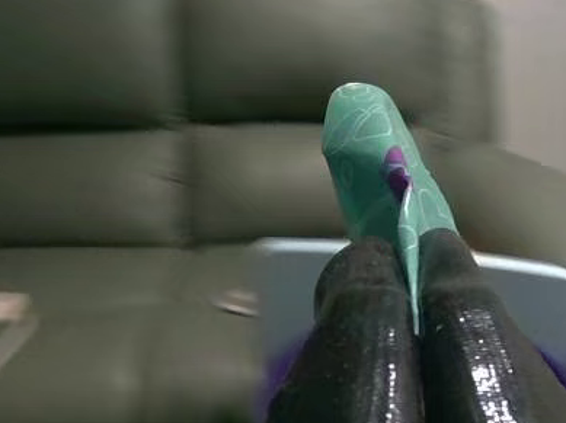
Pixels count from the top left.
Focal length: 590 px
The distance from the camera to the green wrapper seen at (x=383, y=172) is 11.4cm.
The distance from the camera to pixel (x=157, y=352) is 85.4cm.
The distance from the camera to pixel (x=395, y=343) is 6.3cm.
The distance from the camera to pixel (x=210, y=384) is 81.6cm.
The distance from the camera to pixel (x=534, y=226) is 88.9cm.
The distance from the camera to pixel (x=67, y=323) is 92.1cm.
